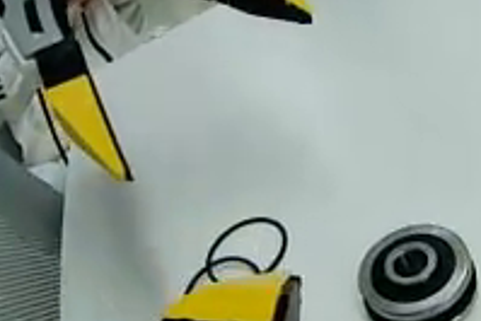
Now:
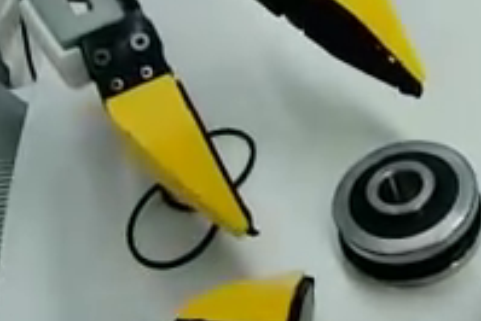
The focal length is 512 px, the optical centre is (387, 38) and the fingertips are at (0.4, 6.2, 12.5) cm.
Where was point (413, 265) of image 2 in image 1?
out of view
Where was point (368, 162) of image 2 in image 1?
[384, 244]
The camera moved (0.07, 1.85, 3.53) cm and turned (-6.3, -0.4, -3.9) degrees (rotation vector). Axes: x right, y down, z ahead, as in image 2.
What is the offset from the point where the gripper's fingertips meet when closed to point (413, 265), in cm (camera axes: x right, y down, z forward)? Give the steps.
Match in image 1: out of view, so can't triangulate
Depth ≈ 12.6 cm
Right of the camera ≈ 0.7 cm
Down from the camera ≈ 6.0 cm
Offset = (right, down, depth) − fingertips = (0.7, 6.0, 12.6) − (0.4, 6.2, 12.5) = (0.3, -0.2, 0.1) cm
Between the fingers? yes
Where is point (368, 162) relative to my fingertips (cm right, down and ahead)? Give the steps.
Match in image 1: (384, 244)
Lens distortion: too large to triangulate
Depth ≈ 15.1 cm
Right of the camera = (x − centre x) × depth / focal length = (368 − 387) × 15.1 / 512 = -0.6 cm
Down from the camera = (y − centre y) × depth / focal length = (162 − 38) × 15.1 / 512 = 3.7 cm
Offset = (right, down, depth) − fingertips = (-0.6, 3.7, 15.1) − (0.4, 6.2, 12.5) = (-1.0, -2.5, 2.6) cm
Between the fingers? no
